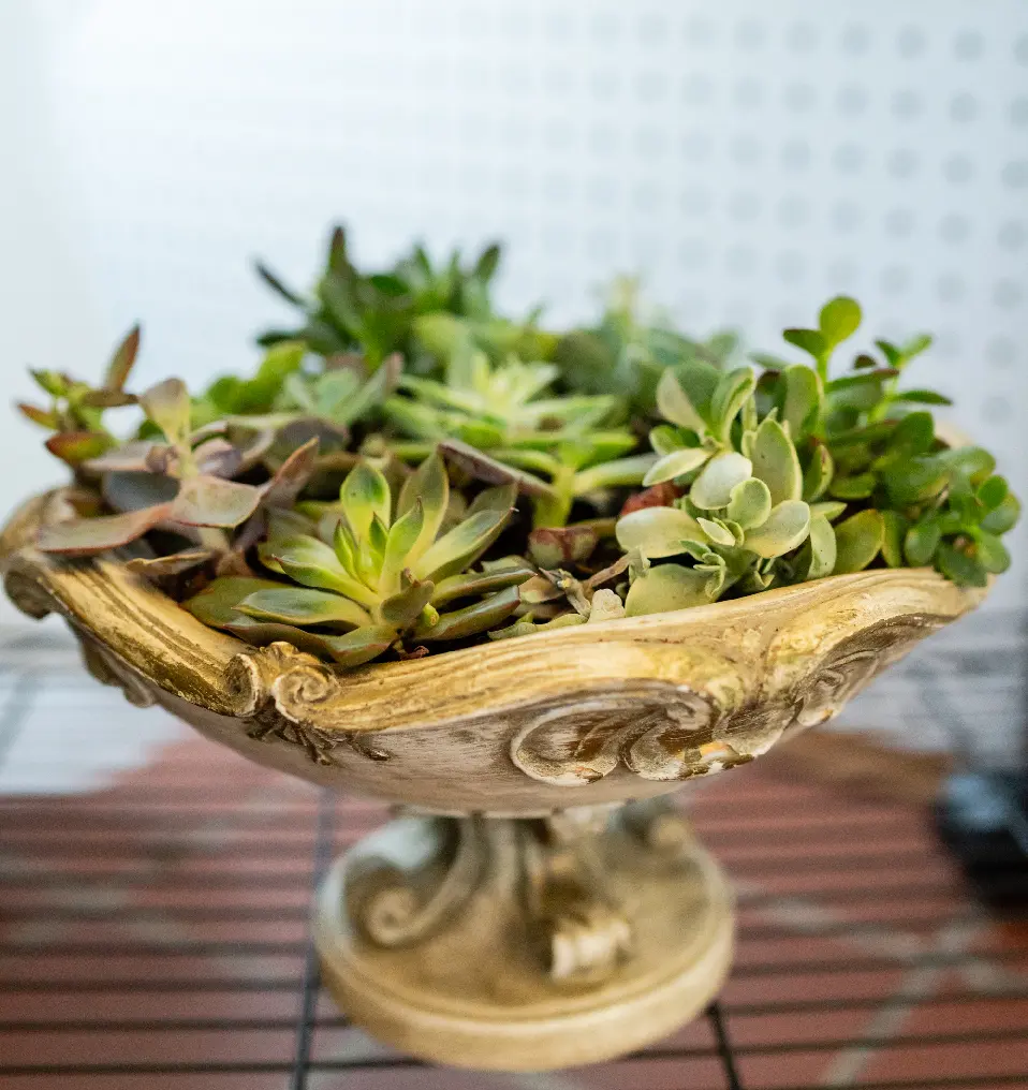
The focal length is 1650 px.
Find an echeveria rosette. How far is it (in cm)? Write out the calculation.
Location: (380, 571)
Endpoints: (196, 614), (503, 526)
Size in the image = sqrt((503 - 196)^2 + (614 - 526)^2) = 319 px
True size ≈ 8.3 cm
Distance from the camera = focal length * true size / size in the image = 1650 * 8.3 / 319 = 42.9 cm
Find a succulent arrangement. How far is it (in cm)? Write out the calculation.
Location: (508, 466)
Endpoints: (50, 496), (988, 466)
Size in the image = sqrt((988 - 50)^2 + (496 - 466)^2) = 938 px
True size ≈ 26.8 cm
Distance from the camera = focal length * true size / size in the image = 1650 * 26.8 / 938 = 47.1 cm
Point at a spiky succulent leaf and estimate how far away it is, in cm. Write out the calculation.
Location: (303, 607)
Endpoints: (241, 602), (369, 616)
Size in the image = sqrt((369 - 241)^2 + (616 - 602)^2) = 129 px
True size ≈ 3.3 cm
Distance from the camera = focal length * true size / size in the image = 1650 * 3.3 / 129 = 42.2 cm
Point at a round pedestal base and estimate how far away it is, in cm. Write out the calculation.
Location: (526, 939)
Endpoints: (320, 945), (732, 932)
Size in the image = sqrt((732 - 320)^2 + (945 - 932)^2) = 412 px
True size ≈ 13.5 cm
Distance from the camera = focal length * true size / size in the image = 1650 * 13.5 / 412 = 54.1 cm
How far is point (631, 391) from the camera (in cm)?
54.6
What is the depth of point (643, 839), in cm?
59.6
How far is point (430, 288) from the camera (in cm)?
59.5
